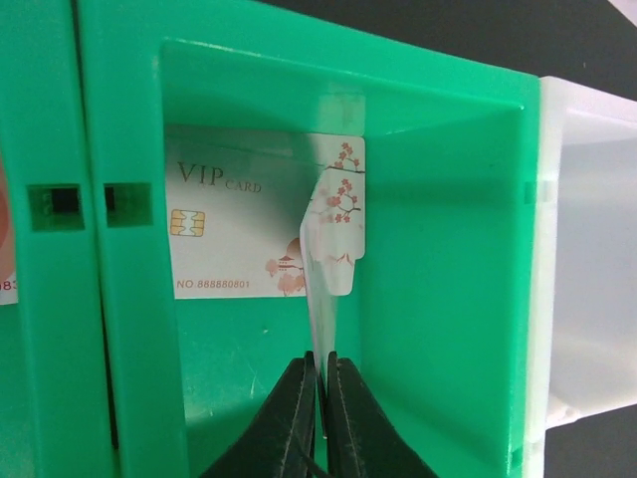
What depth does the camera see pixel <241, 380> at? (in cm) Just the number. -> 15.5
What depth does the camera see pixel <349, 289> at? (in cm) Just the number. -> 17.5
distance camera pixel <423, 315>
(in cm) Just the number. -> 15.2
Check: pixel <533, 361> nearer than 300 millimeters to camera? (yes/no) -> Yes.
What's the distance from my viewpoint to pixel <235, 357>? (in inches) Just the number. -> 6.0
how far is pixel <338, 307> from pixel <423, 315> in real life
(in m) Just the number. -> 0.040
